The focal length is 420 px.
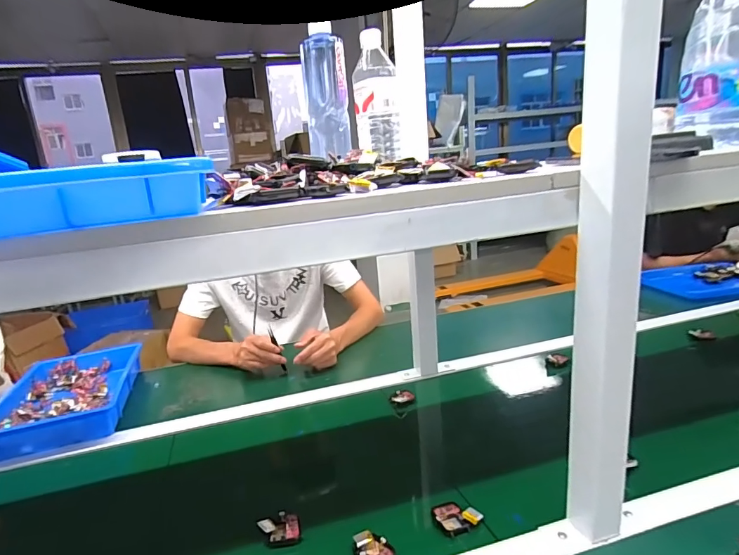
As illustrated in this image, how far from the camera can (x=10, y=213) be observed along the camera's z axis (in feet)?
0.900

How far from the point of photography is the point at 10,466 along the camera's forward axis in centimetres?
68.5

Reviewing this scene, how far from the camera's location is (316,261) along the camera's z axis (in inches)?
14.59

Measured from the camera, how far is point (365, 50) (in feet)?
2.137

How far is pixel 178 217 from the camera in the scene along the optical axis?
1.077 feet

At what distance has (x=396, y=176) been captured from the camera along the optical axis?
0.442 meters

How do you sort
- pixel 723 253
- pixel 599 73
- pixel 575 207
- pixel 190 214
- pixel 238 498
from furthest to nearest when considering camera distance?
pixel 723 253 > pixel 238 498 > pixel 575 207 > pixel 599 73 > pixel 190 214

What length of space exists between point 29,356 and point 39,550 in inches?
56.21

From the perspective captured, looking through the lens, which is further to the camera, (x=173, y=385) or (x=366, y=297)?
(x=366, y=297)

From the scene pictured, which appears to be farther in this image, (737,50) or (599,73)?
(737,50)

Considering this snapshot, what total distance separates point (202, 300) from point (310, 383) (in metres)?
0.394

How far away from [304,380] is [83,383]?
0.489 metres

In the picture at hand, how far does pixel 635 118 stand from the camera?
0.395 m

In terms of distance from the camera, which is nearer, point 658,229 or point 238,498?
point 238,498

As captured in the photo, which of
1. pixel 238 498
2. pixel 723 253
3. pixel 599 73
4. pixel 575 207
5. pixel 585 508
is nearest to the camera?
pixel 599 73

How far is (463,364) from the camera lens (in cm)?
90.8

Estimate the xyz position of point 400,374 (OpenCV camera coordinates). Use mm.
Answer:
(59, 202, 892)

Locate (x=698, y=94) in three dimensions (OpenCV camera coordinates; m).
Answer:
(0.423, -0.237, 0.595)

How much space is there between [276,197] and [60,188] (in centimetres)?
16.0

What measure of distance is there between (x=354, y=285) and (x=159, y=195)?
877 millimetres

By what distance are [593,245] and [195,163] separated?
375mm

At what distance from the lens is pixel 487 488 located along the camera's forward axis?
0.573 metres

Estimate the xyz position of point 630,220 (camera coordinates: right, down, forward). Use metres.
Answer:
(0.237, -0.052, 0.415)
